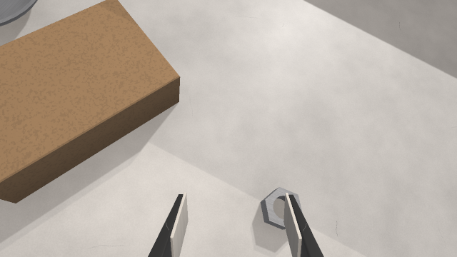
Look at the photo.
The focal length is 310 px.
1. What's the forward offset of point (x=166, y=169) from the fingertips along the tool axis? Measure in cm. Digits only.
7.2
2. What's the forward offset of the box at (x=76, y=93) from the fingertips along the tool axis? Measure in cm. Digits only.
5.5
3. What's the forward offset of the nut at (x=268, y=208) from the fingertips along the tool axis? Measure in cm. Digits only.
5.5
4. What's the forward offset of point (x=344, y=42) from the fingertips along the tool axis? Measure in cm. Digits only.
18.3
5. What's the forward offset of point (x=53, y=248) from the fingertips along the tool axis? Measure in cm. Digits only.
2.7
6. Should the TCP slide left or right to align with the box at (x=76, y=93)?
left
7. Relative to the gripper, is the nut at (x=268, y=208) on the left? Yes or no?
no
